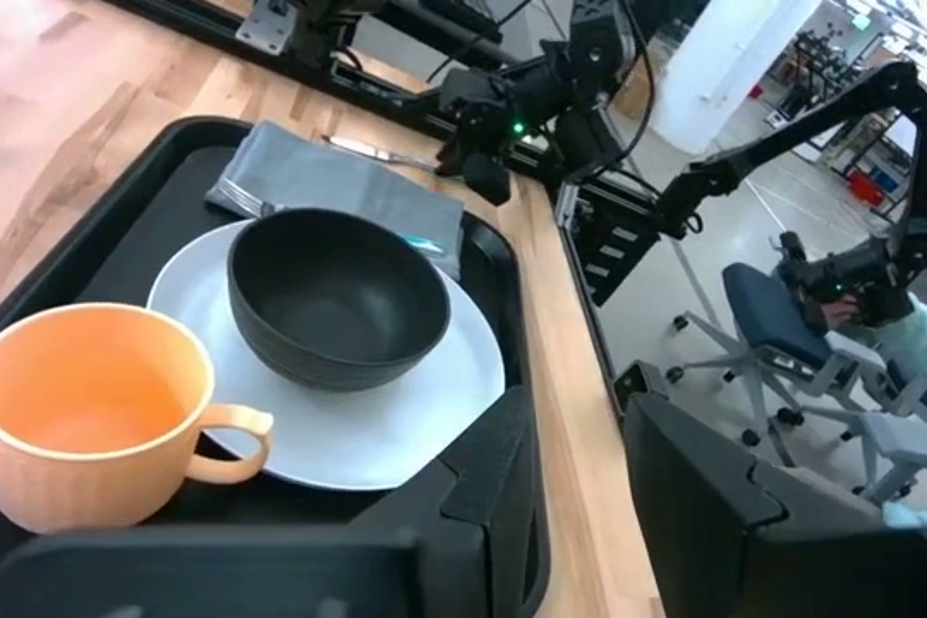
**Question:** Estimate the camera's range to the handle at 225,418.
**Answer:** 28.4 centimeters

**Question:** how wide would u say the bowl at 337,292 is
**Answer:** 14.8 centimeters

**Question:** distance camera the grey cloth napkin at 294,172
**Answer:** 54.3 centimeters

